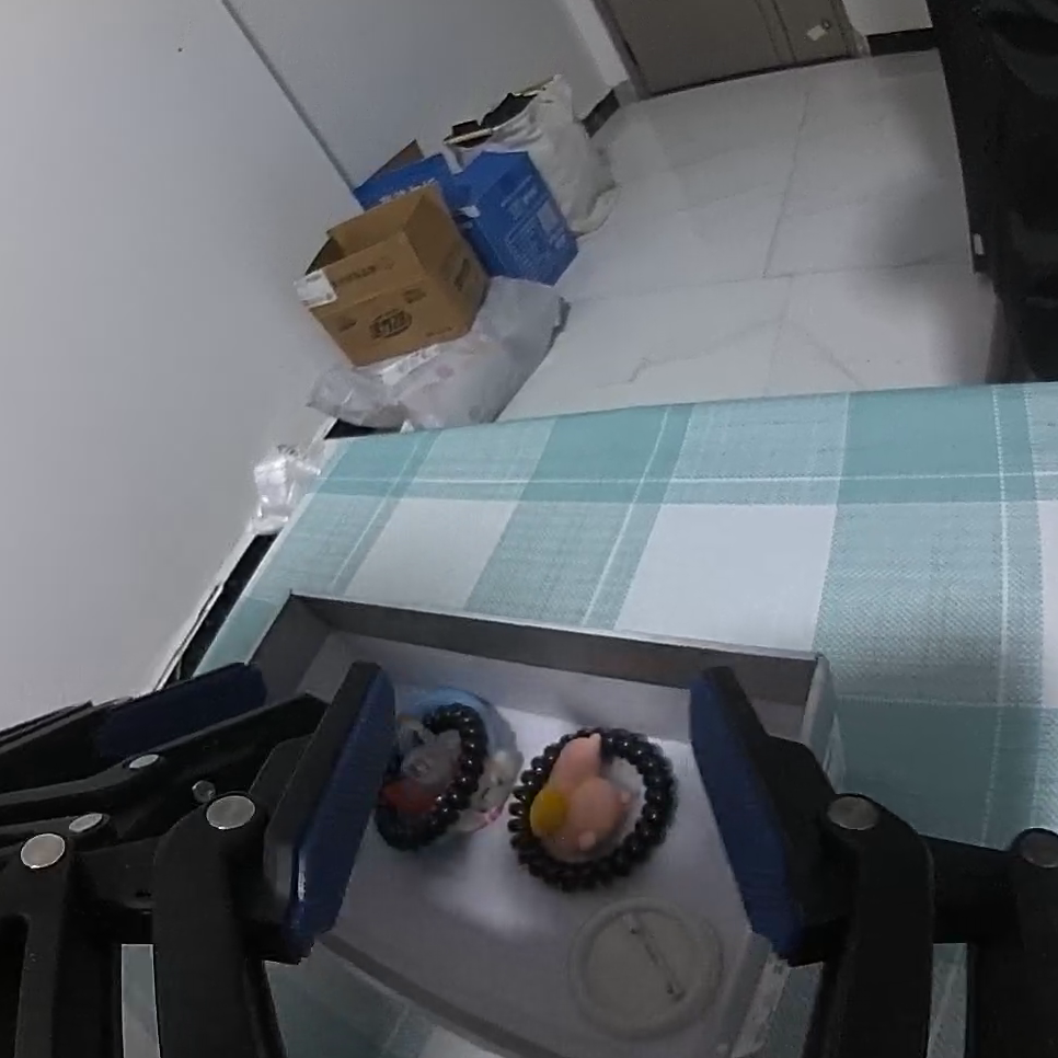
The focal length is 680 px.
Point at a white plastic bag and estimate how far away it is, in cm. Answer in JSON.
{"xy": [455, 382], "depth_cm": 107.1}
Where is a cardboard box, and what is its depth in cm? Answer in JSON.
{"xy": [393, 284], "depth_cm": 105.7}
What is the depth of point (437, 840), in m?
0.20
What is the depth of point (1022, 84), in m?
0.22
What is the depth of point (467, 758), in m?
0.19
